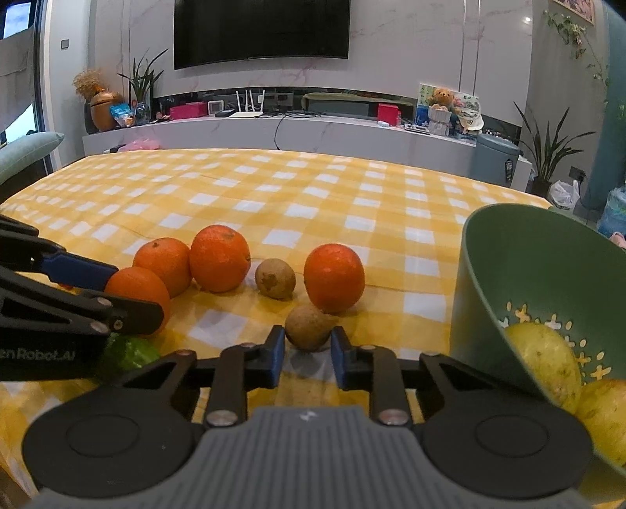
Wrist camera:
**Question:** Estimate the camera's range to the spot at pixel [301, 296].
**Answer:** 20.2 cm.

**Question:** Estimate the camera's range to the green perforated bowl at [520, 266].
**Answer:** 17.0 cm.

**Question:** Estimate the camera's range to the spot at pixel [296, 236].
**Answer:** 26.7 cm.

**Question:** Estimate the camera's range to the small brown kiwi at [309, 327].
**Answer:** 15.6 cm.

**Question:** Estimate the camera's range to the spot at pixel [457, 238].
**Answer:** 27.5 cm.

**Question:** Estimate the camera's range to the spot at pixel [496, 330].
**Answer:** 7.4 cm.

